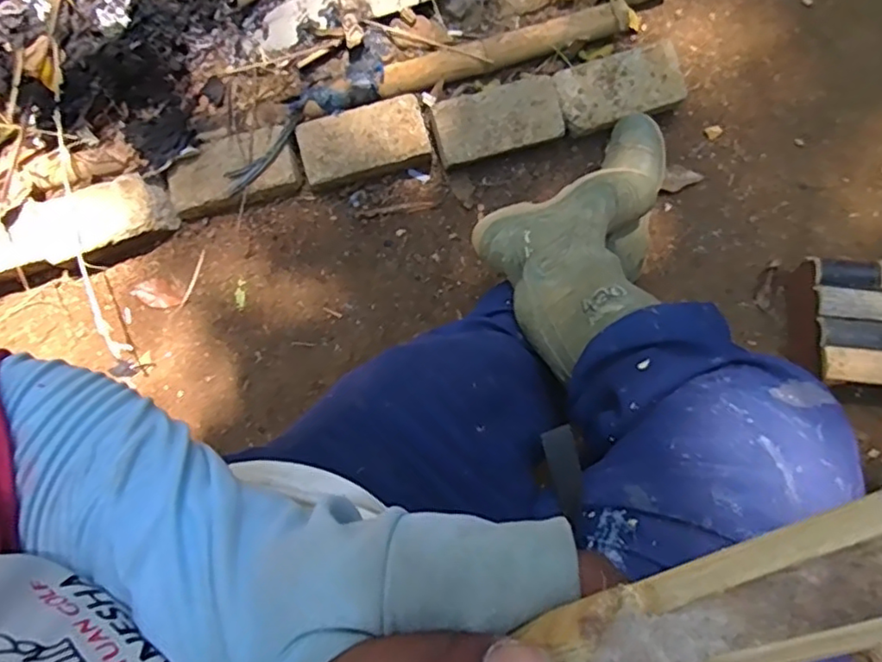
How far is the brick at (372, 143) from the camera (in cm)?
102.7
